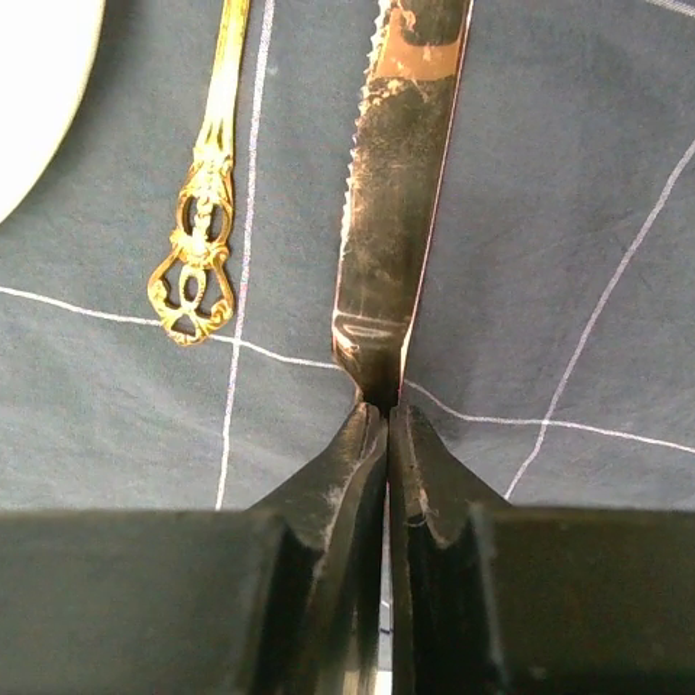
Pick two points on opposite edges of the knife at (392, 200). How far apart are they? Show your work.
Real size ~ 2.0 cm
Endpoints: (348, 192), (436, 208)
Apparent size = sqrt((436 - 348)**2 + (208 - 192)**2) = 89 px
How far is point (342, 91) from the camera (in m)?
0.11
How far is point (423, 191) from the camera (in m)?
0.12
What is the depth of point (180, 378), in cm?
15.4
